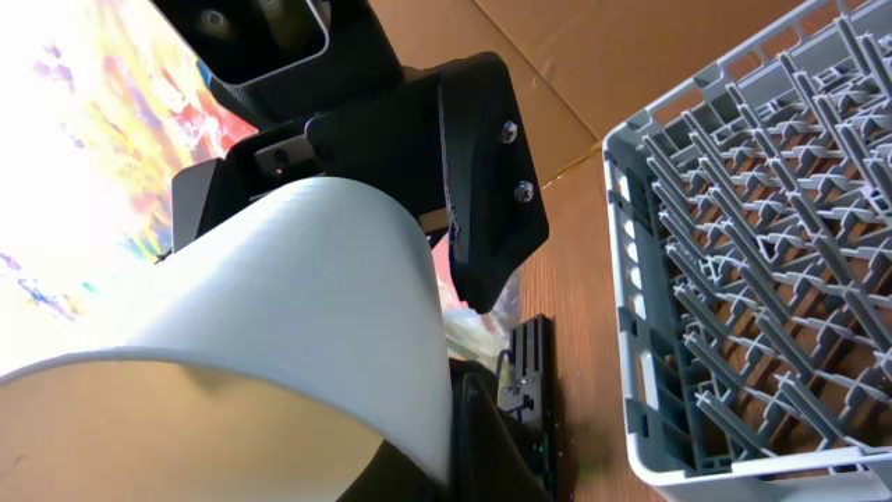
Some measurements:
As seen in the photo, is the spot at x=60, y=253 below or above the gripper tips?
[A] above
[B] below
A
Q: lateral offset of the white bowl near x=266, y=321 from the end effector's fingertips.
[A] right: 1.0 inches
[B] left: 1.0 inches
B
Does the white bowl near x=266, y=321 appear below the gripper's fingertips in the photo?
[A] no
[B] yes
A
